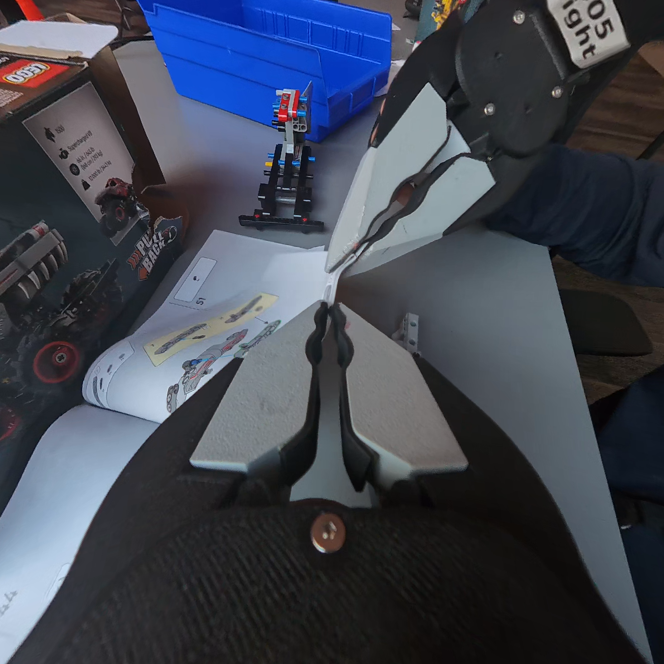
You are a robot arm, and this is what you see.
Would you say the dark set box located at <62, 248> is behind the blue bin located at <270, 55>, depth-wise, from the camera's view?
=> no
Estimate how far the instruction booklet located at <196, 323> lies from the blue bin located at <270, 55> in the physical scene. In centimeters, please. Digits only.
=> 34.6
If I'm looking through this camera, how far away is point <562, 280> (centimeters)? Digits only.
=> 135.2
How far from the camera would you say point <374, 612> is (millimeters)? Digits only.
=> 42
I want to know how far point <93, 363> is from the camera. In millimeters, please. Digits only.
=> 197
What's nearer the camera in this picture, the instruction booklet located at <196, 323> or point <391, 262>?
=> instruction booklet located at <196, 323>
